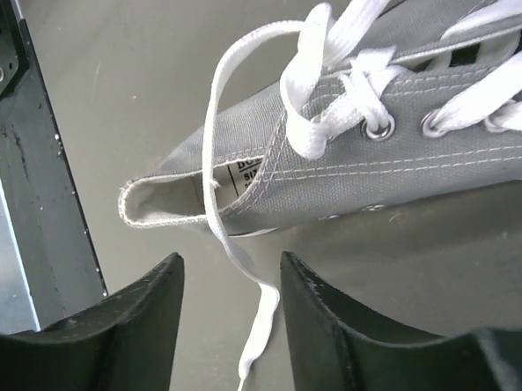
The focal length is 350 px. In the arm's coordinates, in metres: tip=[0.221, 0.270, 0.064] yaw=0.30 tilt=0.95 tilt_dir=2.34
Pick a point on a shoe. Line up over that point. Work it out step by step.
Shoe: at (393, 107)
Where the gripper would land: (284, 245)
Gap right in the image ≈ 0.065 m
Gap up in the image ≈ 0.055 m
Image right, in the arm's axes = (cos(yaw), sin(yaw)) = (cos(0.30), sin(0.30)) = (0.955, 0.296)
Image up, in the arm's axes = (-sin(yaw), cos(yaw)) = (-0.296, 0.955)
Move = gap right × image right + gap up × image up = 0.065 × (0.955, 0.296) + 0.055 × (-0.296, 0.955) = (0.046, 0.072) m
Target = tip + move = (0.221, 0.270) + (0.046, 0.072) = (0.267, 0.342) m
Length of the move = √(0.046² + 0.072²) = 0.085 m
Lined up before moving (within 0.02 m)? 0.085 ≥ 0.02, so no
